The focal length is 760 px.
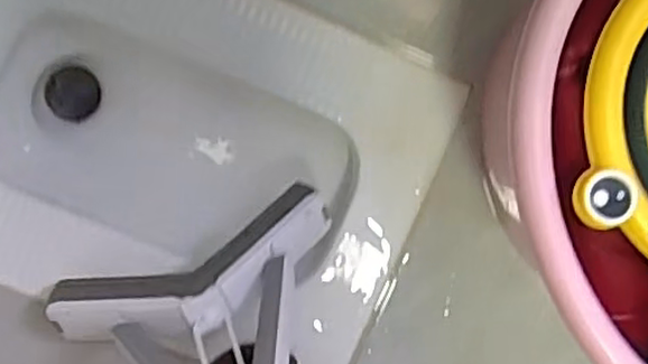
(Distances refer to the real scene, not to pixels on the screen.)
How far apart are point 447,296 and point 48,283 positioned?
1.619 ft

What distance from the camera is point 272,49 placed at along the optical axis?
3.060 feet

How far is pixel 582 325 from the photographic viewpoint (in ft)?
2.021

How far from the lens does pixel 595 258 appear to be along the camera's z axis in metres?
0.651

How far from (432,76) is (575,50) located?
0.330 m

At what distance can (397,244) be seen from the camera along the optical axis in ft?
3.188

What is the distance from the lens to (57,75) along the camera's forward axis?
1118mm

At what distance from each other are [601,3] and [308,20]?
0.389 metres

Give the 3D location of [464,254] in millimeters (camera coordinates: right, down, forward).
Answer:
(181, 94, 969)

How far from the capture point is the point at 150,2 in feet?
3.056

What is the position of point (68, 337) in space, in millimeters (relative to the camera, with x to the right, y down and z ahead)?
(-291, 179, 881)

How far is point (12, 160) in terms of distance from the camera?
39.14 inches

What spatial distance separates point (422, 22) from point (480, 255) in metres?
0.304

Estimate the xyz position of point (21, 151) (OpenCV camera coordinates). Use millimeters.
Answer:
(-398, -39, 1023)

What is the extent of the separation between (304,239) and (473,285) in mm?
240

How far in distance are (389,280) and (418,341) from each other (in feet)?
0.287

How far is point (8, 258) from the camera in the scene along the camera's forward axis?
0.930 m

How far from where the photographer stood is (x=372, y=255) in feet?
3.181
